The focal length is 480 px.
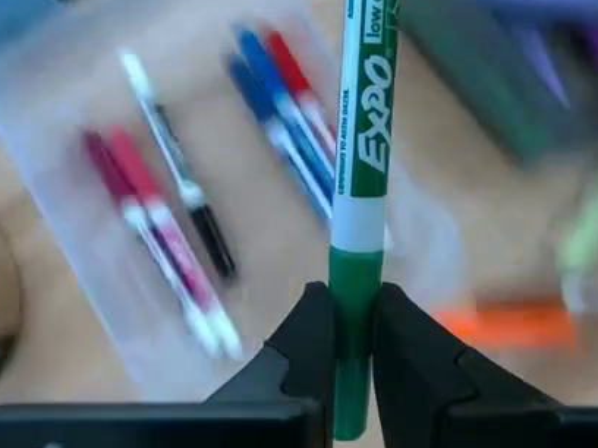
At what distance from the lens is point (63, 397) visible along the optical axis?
0.848 ft

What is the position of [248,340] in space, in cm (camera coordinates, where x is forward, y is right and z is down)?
(25.9, -2.7, 6.4)

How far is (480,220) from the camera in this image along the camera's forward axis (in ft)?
0.861

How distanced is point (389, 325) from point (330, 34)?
0.221m

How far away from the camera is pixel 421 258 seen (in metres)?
0.262

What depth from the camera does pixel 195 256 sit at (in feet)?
0.844

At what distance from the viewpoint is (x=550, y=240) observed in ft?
0.860

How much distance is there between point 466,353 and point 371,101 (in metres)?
0.045

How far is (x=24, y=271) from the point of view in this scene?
26.0 cm

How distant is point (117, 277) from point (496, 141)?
0.730 feet

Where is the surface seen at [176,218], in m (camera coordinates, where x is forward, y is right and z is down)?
(0.256, -0.065, -0.003)

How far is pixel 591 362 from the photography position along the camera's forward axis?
25.9 centimetres

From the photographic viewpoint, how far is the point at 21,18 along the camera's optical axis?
0.866ft

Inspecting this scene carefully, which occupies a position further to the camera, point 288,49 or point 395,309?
point 288,49

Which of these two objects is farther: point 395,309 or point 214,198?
point 214,198

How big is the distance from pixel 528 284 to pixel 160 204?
207 millimetres

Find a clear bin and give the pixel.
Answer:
(63,135)
